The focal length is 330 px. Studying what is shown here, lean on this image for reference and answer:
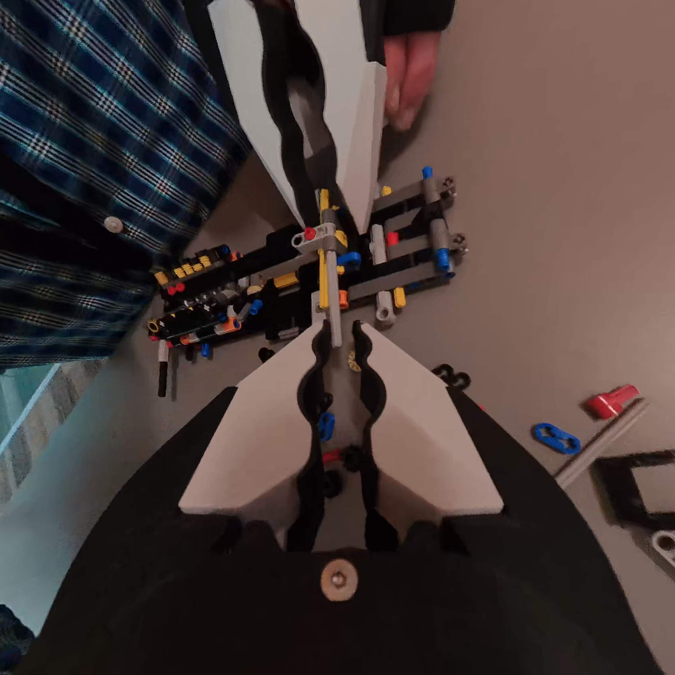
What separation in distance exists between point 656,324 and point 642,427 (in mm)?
40

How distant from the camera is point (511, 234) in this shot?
0.15 m

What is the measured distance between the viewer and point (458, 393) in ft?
0.30

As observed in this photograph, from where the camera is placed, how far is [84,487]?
268mm

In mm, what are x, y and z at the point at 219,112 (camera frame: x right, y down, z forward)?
(-80, -153, 235)

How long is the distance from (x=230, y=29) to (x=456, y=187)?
0.403 feet

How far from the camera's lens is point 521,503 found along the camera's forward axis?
62mm

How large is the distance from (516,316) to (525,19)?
0.515 ft

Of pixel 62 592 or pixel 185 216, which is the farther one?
pixel 185 216

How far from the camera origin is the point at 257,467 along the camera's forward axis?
0.07 metres

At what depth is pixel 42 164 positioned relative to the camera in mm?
189

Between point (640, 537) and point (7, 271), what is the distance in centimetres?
33.4

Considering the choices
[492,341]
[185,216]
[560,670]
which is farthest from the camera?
[185,216]

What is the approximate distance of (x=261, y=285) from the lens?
0.20 m

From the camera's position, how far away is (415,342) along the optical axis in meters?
0.17

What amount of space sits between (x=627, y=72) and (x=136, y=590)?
24.3 cm

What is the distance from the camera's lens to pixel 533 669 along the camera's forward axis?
38 millimetres

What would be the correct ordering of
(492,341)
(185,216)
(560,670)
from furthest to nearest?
1. (185,216)
2. (492,341)
3. (560,670)

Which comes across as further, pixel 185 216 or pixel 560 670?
pixel 185 216

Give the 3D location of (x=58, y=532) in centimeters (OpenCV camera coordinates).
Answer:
(-23.7, 16.7, 27.2)

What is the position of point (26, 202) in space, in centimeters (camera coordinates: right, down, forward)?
(-17.3, -7.4, 19.0)

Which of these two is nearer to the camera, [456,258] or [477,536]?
[477,536]

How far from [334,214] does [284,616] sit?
0.16 metres
